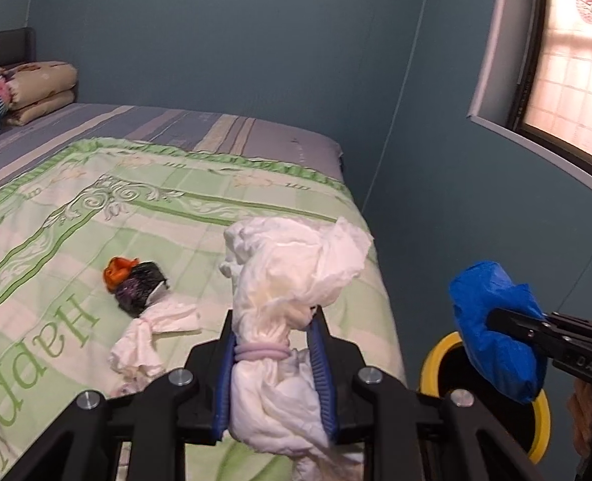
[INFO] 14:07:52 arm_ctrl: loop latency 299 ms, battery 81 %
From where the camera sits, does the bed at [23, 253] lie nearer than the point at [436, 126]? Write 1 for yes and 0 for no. 1
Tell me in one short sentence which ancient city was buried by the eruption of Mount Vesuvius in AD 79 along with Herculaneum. The city of Pompeii was buried along with Herculaneum.
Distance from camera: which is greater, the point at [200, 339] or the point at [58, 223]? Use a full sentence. Between the point at [200, 339] and the point at [58, 223], the more distant from the lens is the point at [58, 223].
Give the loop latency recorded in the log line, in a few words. 299 ms
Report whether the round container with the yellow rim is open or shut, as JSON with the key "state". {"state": "open"}
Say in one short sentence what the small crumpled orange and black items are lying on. They are lying on the bed.
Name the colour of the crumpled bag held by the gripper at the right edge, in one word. Blue
